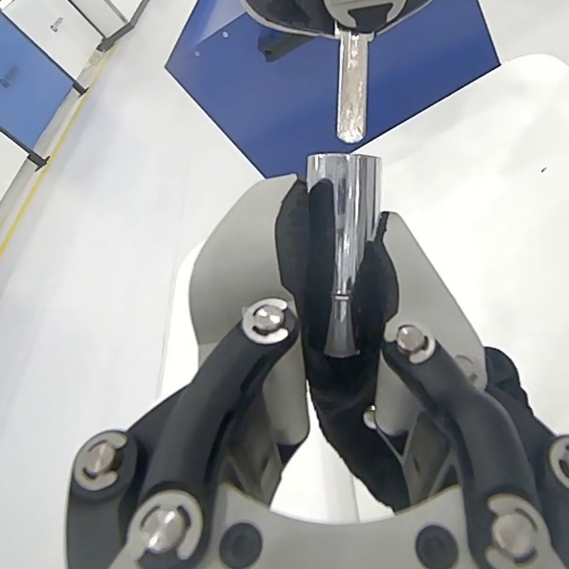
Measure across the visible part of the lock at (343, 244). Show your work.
Actual span ≈ 4.8 cm
Opposite edges: (343, 153), (343, 357)
Span in pixels = 357 − 153 = 204 px
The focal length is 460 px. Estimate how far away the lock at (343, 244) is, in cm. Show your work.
Distance from the camera = focal length × actual span / span in pixels = 460 × 4.8 / 204 = 10.8 cm
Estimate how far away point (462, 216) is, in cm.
47.8
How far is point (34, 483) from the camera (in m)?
1.48
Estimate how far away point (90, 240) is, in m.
2.49
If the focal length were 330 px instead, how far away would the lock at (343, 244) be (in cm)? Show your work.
Distance from the camera = focal length × actual span / span in pixels = 330 × 4.8 / 204 = 7.8 cm
